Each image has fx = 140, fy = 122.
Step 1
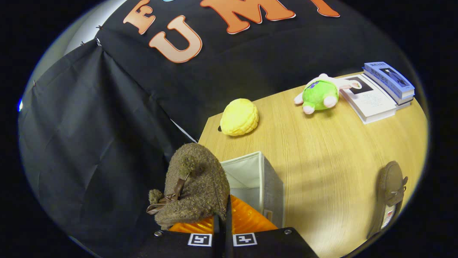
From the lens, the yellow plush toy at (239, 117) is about 49.9 centimetres away.
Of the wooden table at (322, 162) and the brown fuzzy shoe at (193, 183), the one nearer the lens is the brown fuzzy shoe.
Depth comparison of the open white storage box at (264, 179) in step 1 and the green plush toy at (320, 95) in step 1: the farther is the green plush toy.
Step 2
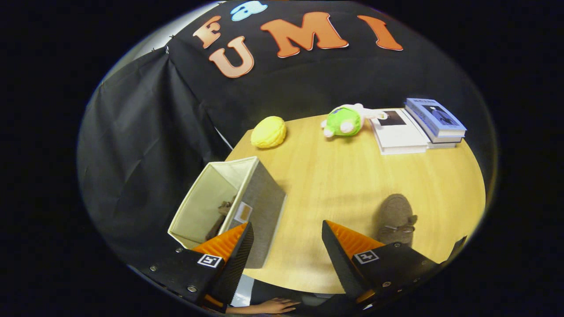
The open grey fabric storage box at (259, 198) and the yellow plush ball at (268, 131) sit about 36.0 centimetres from each other.
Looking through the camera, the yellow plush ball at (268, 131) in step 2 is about 56.9 centimetres away.
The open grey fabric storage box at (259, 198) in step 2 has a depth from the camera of 29.8 centimetres.
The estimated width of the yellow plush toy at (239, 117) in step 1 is 14.3 centimetres.
